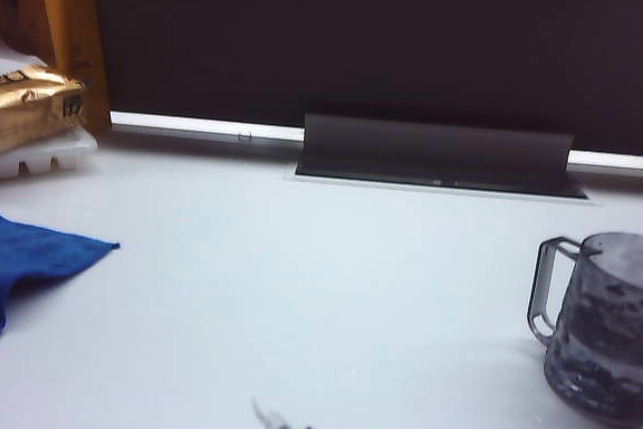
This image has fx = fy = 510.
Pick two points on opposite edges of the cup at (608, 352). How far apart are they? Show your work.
Actual size ~ 12.1 cm
Edges: (608, 232), (608, 426)
Apparent size = 426 - 232 = 194 px
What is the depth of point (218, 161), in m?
0.669
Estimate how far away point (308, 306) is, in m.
0.402
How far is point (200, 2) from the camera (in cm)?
66.2
